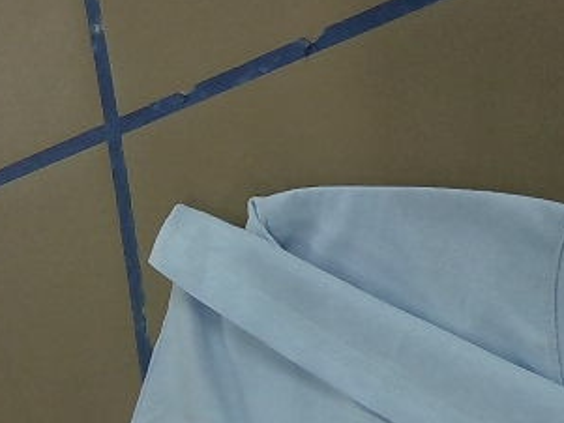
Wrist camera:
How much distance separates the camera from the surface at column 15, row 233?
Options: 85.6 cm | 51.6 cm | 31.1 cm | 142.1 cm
51.6 cm
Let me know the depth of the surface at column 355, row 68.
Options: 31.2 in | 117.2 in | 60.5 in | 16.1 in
16.1 in
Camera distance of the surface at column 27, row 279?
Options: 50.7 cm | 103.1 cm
50.7 cm
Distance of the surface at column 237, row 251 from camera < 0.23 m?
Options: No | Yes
No
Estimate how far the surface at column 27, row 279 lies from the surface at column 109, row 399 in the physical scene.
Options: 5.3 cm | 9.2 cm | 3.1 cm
9.2 cm
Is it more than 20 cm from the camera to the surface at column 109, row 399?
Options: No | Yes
Yes
